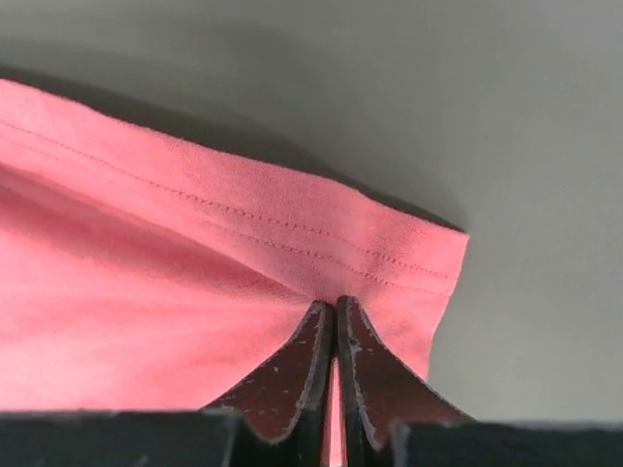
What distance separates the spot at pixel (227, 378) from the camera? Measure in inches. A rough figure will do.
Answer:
7in
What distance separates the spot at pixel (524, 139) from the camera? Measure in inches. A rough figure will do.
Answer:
6in
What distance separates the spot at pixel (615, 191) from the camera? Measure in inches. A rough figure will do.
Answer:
6in
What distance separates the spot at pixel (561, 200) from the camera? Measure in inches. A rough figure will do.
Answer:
6in
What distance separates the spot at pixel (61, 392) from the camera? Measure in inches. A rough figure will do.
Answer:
8in
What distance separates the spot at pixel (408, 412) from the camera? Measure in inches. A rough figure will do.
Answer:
3in
